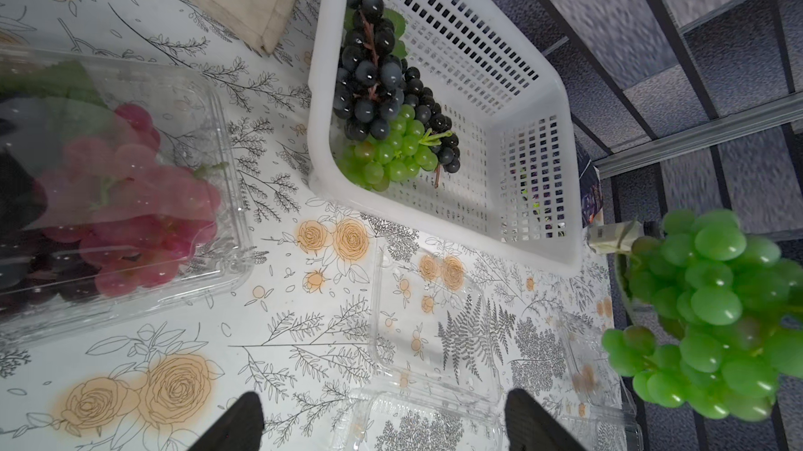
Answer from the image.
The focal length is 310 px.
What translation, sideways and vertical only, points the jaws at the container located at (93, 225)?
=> Move the gripper 13.4 cm to the left and 2.6 cm up.
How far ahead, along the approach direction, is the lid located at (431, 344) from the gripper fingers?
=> 18.7 cm more.
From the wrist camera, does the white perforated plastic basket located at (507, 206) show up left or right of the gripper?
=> That's right.
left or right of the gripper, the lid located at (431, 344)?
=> Right for the lid located at (431, 344).
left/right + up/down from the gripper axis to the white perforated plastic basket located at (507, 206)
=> In the end effector's frame, pointing the fingers straight at the white perforated plastic basket located at (507, 206) calls for a shift of 17.7 cm to the right and 7.7 cm down.
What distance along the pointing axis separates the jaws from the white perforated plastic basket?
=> Roughly 33.2 cm ahead of the tips.
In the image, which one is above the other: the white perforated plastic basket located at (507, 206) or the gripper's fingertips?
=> In the image, the white perforated plastic basket located at (507, 206) is above the gripper's fingertips.
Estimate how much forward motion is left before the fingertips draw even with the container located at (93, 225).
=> It's 6.6 cm.
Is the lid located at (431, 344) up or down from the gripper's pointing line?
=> In the gripper frame, the vertical direction toward the lid located at (431, 344) is down.
